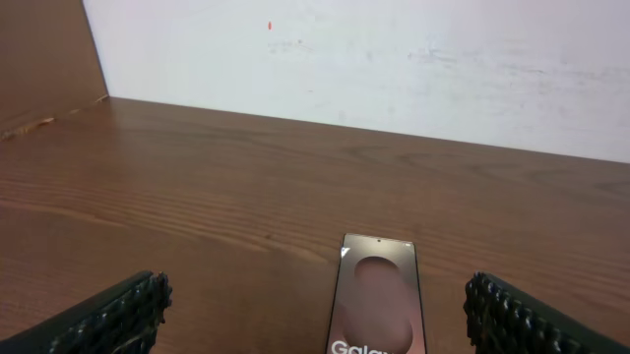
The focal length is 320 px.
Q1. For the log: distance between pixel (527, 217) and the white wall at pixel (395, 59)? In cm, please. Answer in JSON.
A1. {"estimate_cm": 31.0}

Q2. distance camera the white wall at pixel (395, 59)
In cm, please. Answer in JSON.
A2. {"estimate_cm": 52.9}

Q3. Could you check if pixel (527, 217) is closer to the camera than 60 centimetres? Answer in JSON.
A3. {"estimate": true}

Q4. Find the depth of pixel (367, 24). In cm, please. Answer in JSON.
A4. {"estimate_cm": 51.0}

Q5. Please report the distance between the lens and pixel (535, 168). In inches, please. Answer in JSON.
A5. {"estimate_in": 20.3}

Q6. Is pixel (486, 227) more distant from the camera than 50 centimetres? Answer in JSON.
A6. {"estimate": false}

